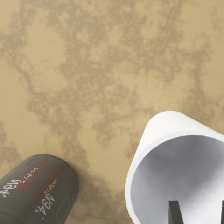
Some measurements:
* **sideways alignment to the can:** Left by 10.9 cm
* **range to the cup:** 20.1 cm
